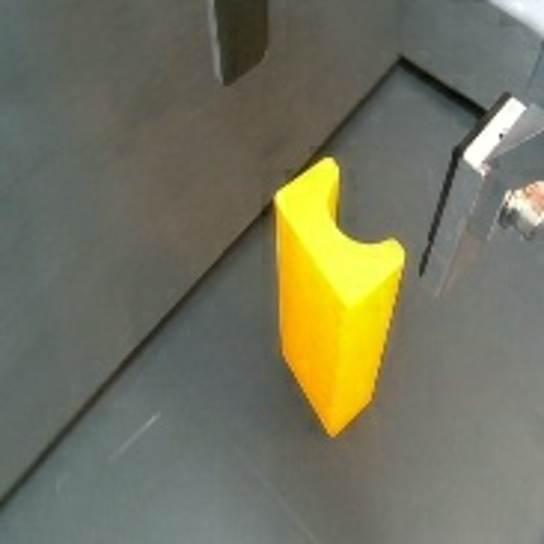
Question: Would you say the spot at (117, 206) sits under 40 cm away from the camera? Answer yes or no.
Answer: yes

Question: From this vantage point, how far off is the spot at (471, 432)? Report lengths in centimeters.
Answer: That's 24.1 cm.

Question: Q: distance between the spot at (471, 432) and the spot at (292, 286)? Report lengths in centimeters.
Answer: Somewhere around 11.9 cm.

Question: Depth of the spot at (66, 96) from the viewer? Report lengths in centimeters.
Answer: Somewhere near 23.9 cm.

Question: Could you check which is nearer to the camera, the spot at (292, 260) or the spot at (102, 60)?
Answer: The spot at (292, 260) is nearer.

